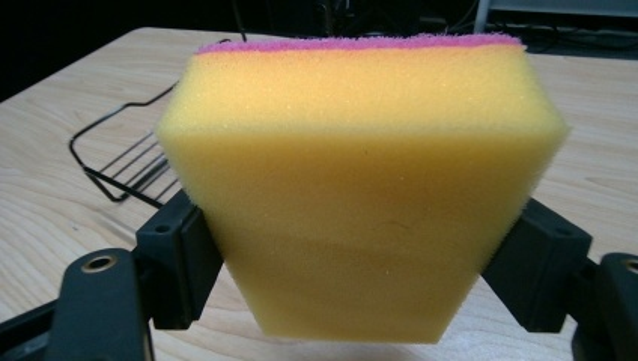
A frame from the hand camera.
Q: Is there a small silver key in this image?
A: no
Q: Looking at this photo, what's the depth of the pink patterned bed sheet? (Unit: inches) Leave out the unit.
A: not visible
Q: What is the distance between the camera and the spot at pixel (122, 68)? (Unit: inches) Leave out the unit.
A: 18.9
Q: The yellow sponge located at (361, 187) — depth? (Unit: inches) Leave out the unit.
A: 2.1
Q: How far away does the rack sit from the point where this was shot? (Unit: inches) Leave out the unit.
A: 12.1
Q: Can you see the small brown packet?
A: no
